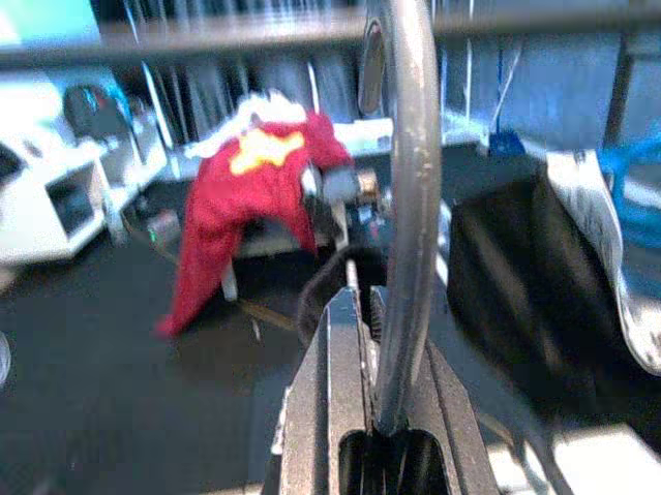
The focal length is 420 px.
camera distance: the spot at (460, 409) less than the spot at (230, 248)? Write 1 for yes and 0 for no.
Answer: 1
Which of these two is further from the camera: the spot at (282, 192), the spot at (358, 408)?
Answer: spot at (282, 192)
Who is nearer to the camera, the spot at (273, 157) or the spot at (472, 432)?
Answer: spot at (472, 432)
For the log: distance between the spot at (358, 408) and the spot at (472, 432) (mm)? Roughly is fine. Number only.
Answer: 19
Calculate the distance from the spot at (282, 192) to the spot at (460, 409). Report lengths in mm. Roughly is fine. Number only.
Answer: 1195
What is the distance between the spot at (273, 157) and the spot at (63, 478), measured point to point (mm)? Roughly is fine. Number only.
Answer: 1001
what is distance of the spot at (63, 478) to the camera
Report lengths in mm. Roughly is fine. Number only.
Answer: 933
